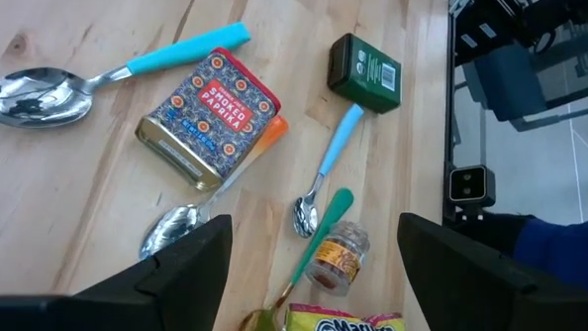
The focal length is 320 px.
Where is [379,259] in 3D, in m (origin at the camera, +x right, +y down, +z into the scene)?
(0.089, 0.098, 0.335)

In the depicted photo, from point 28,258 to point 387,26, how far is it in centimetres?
44.4

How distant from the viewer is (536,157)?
273.7 cm

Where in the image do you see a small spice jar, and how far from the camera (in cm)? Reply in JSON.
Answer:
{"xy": [335, 257], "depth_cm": 25.9}

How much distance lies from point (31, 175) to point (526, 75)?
6.215ft

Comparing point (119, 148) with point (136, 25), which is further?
point (136, 25)

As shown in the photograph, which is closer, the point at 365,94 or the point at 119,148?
the point at 119,148

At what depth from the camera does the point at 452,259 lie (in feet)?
0.251

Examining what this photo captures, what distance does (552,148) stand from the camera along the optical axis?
117.73 inches

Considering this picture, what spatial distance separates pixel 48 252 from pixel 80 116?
86 mm

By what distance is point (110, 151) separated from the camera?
21.5 centimetres

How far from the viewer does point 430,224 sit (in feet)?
0.310

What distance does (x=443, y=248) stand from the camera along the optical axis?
0.080 m

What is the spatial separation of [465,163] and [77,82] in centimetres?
225.7

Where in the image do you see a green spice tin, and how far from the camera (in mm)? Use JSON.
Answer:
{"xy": [365, 73], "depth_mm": 338}

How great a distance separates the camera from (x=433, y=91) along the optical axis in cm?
46.0

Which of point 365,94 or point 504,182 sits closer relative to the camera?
point 365,94

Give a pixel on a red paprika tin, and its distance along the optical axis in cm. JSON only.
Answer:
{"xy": [211, 107], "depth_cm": 21.7}

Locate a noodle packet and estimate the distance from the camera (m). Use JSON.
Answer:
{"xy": [340, 330], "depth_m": 0.243}

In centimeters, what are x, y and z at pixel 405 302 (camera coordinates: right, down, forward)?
(12.0, 14.8, 34.3)

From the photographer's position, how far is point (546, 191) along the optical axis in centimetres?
272.5
